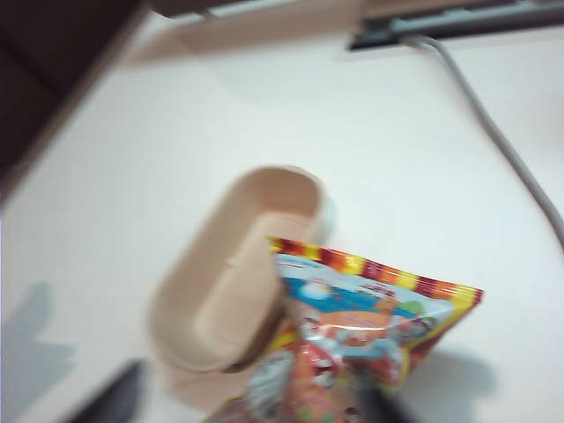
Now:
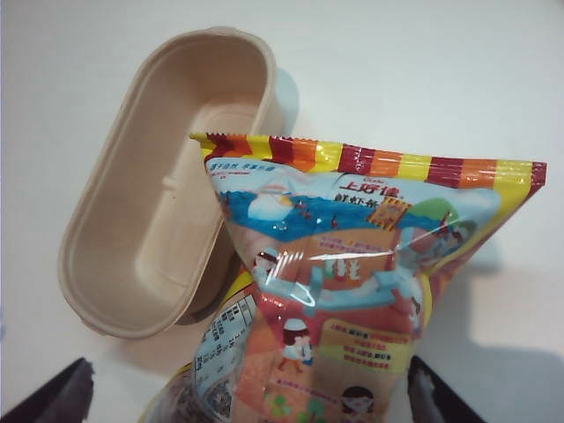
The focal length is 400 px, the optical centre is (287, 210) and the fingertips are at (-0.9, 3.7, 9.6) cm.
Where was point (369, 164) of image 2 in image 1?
[379, 274]
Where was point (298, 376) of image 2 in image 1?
[322, 395]
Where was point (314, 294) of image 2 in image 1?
[337, 346]
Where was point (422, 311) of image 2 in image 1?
[401, 370]
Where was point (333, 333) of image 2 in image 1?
[346, 372]
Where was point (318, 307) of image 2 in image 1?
[339, 355]
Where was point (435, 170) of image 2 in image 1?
[418, 284]
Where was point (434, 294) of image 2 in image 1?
[411, 363]
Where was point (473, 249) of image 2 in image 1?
[437, 338]
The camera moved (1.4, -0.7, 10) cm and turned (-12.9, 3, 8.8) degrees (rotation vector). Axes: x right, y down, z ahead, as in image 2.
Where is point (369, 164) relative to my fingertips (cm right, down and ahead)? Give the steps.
In image 1: (379, 274)
Lens distortion: small, but the parallax is too slight for a reliable depth
Depth by eye: about 15.9 cm
Right of the camera = (x - centre x) * depth / focal length = (369 - 287) * 15.9 / 400 = 3.3 cm
Down from the camera = (y - centre y) * depth / focal length = (164 - 210) * 15.9 / 400 = -1.8 cm
From the fingertips = (right, down, depth) - fingertips = (3.3, -1.8, 15.9) - (-0.9, 3.7, 9.6) = (4.2, -5.5, 6.3) cm
Between the fingers? no
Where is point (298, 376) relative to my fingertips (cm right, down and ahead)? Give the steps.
In image 1: (322, 395)
Lens distortion: small
Corrected for the turn = (322, 395) rotated by (12.9, -3, -8.8) degrees = (318, 289)
Parallax in y = 289 - 376 = -87 px
Pixels from centre = 289 - 210 = 79 px
Depth = (focal length * move down - pixels from centre * move ahead) / parallax = (400 * (-0.7) - 79 * 10) / (-87) = (-280 - 790) / (-87) = -1070 / (-87) = 12.3 cm
Right of the camera = (x - centre x) * depth / focal length = (298 - 287) * 12.3 / 400 = 0.3 cm
Down from the camera = (y - centre y) * depth / focal length = (376 - 210) * 12.3 / 400 = 5.1 cm
From the fingertips = (right, down, depth) - fingertips = (0.3, 5.1, 12.3) - (-0.9, 3.7, 9.6) = (1.2, 1.4, 2.7) cm
Between the fingers? no
